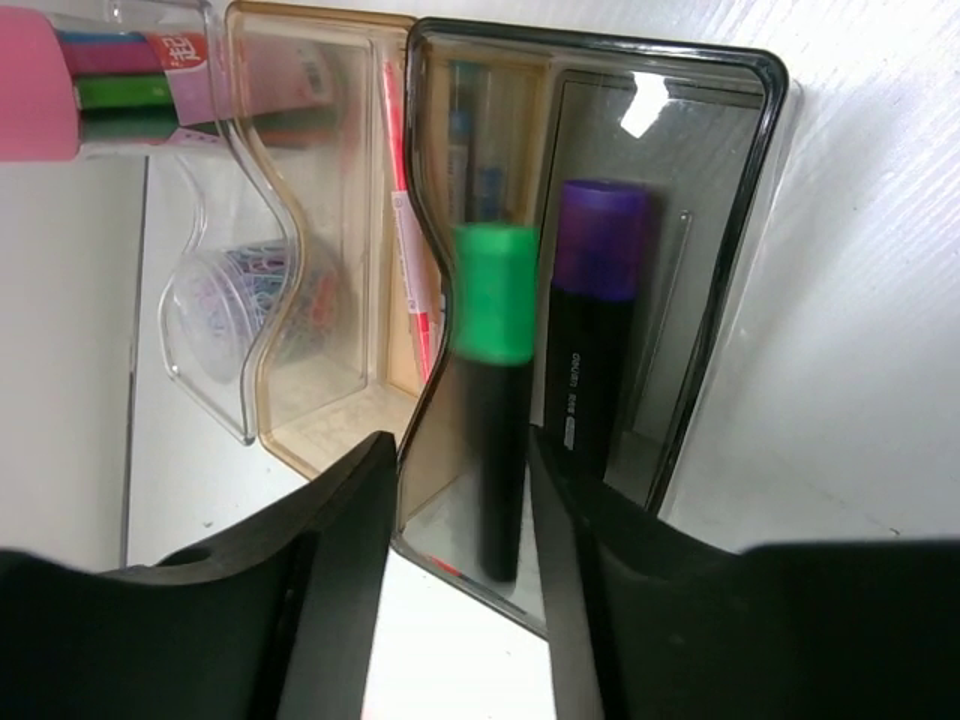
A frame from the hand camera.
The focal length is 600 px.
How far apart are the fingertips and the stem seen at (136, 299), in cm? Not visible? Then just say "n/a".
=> n/a
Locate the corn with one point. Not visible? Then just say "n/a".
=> n/a
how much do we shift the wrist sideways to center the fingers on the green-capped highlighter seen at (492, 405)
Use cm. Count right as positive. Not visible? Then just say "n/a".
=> +0.8
